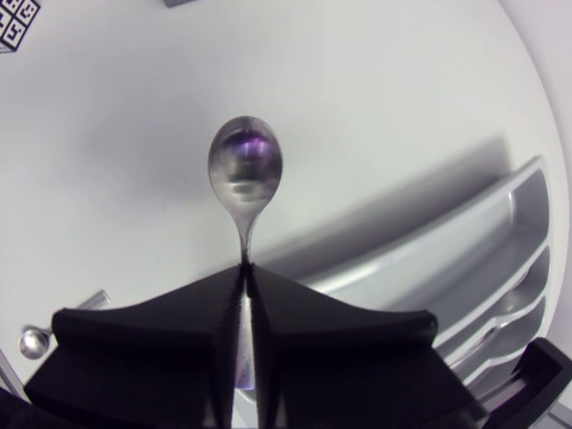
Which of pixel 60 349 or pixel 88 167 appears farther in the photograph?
pixel 88 167

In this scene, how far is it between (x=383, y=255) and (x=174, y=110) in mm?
191

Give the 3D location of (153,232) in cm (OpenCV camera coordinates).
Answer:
(-9.1, 1.4, 17.2)

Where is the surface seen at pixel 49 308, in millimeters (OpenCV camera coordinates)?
(-197, 86, 155)

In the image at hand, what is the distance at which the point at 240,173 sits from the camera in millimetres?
91

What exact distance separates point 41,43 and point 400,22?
35.6cm

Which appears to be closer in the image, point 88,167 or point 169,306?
point 169,306

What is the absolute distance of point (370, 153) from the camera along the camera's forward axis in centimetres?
19.9

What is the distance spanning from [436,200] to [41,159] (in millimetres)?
338

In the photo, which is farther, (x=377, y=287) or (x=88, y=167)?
(x=377, y=287)

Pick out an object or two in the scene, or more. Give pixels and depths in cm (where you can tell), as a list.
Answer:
- spoon [244,167]: 9.1 cm
- drawer tray [509,221]

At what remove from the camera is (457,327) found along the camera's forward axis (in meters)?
0.168

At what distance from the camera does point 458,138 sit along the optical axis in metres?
0.218

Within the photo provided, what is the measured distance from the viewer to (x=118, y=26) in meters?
0.154

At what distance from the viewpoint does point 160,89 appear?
166 mm

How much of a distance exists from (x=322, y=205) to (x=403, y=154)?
8.4 centimetres

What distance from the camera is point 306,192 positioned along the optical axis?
0.191 meters

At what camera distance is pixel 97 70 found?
0.154m
